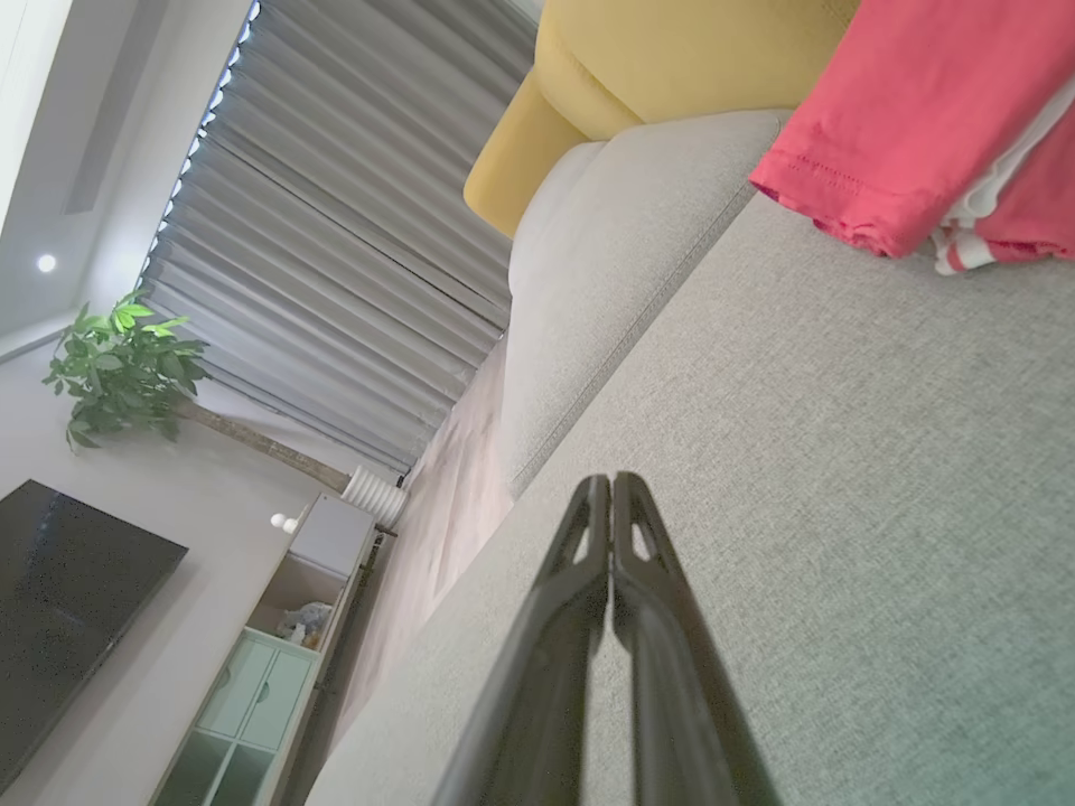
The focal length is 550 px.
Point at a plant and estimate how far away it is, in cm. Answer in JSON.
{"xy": [118, 364], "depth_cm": 270.7}
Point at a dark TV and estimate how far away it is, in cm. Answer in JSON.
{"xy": [1, 638], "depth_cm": 184.2}
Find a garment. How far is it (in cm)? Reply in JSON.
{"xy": [929, 102], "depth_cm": 19.8}
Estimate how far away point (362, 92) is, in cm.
302.4
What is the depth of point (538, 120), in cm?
242.1
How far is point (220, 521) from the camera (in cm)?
286.1
